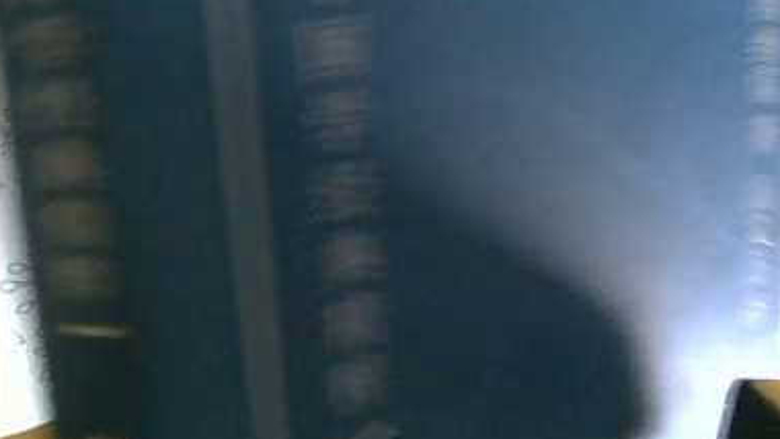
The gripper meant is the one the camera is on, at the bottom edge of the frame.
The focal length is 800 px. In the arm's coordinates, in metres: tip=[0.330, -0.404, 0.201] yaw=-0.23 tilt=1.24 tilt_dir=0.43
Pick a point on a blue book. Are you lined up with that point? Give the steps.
Blue book: pixel (501, 42)
Where the gripper would land, going straight down: (476, 418)
Offset right in the picture ~ -0.025 m (measured parallel to the ground, though from here the point appears right of the landing spot)
Offset up in the picture ~ 0.037 m
Picture right, in the arm's axes = (cos(yaw), sin(yaw)) = (cos(-0.23), sin(-0.23)) = (0.974, -0.228)
Picture up, in the arm's axes = (-sin(yaw), cos(yaw)) = (0.228, 0.974)
Move = offset right * picture right + offset up * picture up = -0.025 * (0.974, -0.228) + 0.037 * (0.228, 0.974) = (-0.016, 0.042) m
Goal = tip + move = (0.330, -0.404) + (-0.016, 0.042) = (0.314, -0.362) m
Distance to move = sqrt((-0.016)**2 + 0.042**2) = 0.045 m
Lined up (within 0.02 m)? 0.045 >= 0.02, so no
